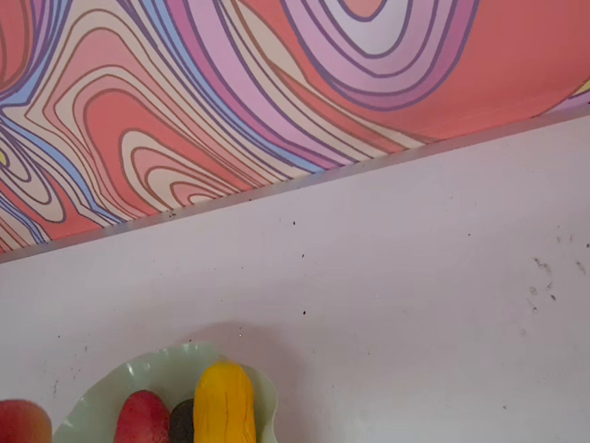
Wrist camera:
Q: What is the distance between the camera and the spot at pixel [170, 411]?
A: The spot at pixel [170, 411] sits about 391 millimeters away.
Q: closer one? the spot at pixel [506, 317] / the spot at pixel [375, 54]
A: The spot at pixel [506, 317] is closest.
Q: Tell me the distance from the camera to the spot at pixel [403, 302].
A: It's roughly 413 millimeters from the lens.
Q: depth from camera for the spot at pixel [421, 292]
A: 414 millimeters from the camera.
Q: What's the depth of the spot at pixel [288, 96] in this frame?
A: About 530 millimeters from the camera.
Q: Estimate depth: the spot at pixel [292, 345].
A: Approximately 422 millimeters.
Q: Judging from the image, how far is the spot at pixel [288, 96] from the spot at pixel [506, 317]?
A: ~311 millimeters
